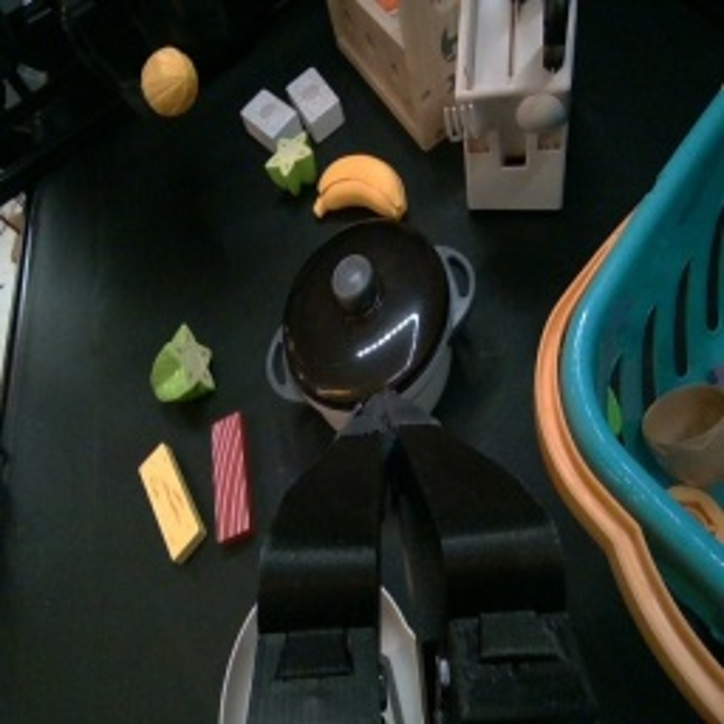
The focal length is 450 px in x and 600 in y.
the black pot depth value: 28.8 cm
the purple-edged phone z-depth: not visible
